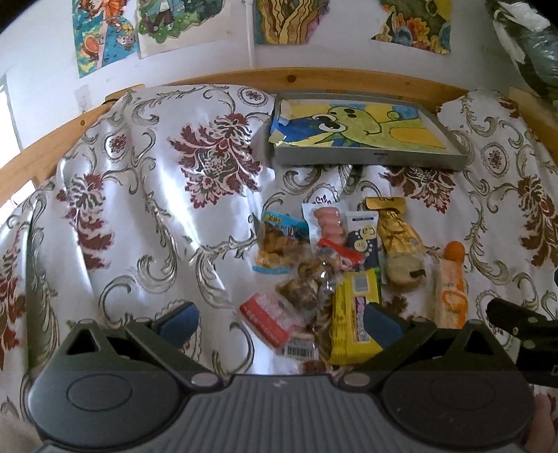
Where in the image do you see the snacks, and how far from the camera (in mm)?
[324,275], 268 mm

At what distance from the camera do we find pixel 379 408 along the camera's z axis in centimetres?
4.7

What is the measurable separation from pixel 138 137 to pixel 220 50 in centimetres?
36.6

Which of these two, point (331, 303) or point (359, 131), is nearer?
point (331, 303)

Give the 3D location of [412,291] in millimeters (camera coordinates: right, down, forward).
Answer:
(156, 59, 277)

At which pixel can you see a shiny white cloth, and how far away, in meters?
[146, 209], 0.303 meters

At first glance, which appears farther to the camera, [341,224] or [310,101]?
[310,101]

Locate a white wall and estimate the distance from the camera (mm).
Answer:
[216,59], 515 mm

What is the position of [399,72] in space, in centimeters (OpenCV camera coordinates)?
(30.9, -44.3, 51.8)

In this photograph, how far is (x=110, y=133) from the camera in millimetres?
343

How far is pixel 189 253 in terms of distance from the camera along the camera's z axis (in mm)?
268

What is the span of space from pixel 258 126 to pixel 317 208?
0.194 m

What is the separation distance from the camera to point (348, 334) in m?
0.236

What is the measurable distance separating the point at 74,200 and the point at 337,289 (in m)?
0.358

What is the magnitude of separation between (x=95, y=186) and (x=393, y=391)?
402 mm

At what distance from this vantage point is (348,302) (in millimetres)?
259

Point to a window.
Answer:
[5, 115]

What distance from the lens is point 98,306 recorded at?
201 millimetres

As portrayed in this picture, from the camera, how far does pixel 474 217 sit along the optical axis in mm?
342

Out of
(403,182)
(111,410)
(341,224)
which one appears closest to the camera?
(111,410)

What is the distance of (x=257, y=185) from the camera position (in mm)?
397
